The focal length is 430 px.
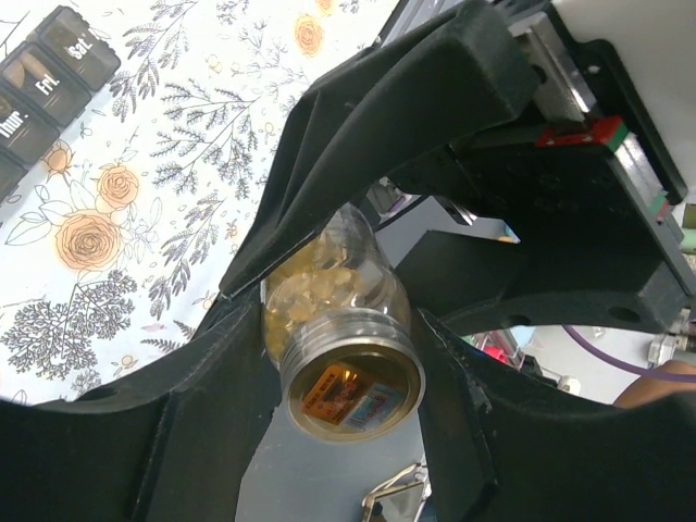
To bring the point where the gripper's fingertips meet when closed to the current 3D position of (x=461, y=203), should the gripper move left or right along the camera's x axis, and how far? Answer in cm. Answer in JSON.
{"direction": "right", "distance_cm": 5.0}

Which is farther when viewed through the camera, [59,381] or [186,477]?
[59,381]

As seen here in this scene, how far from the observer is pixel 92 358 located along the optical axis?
0.953 ft

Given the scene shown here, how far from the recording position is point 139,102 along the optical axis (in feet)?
0.943

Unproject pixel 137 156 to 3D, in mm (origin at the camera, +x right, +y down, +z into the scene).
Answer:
(-139, -75, 292)

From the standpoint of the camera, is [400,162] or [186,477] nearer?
[186,477]

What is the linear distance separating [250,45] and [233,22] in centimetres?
2.1

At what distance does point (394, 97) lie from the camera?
9.4 centimetres

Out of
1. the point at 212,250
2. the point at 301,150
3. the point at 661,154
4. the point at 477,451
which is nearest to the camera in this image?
the point at 477,451

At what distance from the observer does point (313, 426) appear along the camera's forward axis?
119 mm

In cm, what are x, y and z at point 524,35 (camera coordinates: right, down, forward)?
(3.9, -4.8, 8.8)

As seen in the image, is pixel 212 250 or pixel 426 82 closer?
pixel 426 82

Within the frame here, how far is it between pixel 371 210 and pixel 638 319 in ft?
1.279

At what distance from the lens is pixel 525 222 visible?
14.0 cm

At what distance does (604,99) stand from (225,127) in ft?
0.970

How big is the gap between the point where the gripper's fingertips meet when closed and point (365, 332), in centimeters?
3.8

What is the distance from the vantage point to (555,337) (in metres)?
2.220

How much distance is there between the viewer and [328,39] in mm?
405

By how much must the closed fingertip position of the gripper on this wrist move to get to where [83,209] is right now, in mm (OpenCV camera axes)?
(-164, -54, 123)

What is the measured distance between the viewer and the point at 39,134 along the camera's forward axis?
230mm

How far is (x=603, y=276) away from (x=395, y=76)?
0.263 feet

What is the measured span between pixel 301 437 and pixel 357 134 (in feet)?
1.401

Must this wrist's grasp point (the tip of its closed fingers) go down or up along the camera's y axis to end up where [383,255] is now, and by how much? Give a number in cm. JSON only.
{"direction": "up", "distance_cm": 2.2}

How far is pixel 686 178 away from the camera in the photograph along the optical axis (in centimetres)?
10.5

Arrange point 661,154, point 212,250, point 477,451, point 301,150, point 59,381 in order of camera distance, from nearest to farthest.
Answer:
point 477,451, point 661,154, point 301,150, point 59,381, point 212,250

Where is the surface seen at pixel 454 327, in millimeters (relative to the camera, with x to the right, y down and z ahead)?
(41, 22, 152)

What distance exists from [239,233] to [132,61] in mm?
147
